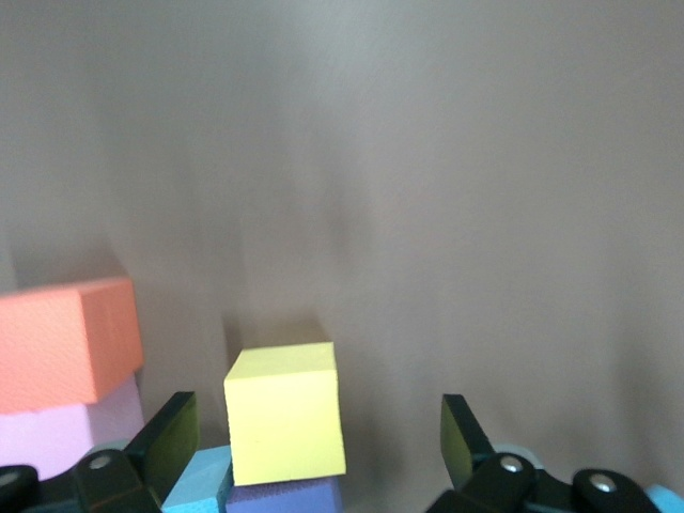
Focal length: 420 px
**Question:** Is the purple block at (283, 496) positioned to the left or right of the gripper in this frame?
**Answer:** Easy: left.

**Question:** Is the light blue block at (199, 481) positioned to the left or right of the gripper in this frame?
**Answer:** Easy: left.

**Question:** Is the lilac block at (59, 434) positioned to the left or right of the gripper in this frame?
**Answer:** Easy: left.

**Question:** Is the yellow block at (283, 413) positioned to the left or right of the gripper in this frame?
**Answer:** Easy: left.

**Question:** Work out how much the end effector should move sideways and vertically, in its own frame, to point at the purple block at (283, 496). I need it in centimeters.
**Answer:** The sideways and vertical offset from the gripper's axis to the purple block at (283, 496) is 2.3 centimeters to the left and 6.9 centimeters down.

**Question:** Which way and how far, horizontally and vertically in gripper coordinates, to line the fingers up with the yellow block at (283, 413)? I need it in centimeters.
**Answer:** The gripper should go 2.3 centimeters to the left and 2.4 centimeters down.

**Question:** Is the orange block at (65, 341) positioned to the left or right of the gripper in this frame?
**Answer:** Easy: left.

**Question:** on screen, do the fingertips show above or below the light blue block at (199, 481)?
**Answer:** The fingertips appear above the light blue block at (199, 481) in the photo.

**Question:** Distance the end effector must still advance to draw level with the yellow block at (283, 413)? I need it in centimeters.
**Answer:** That'd be 5.5 centimeters.

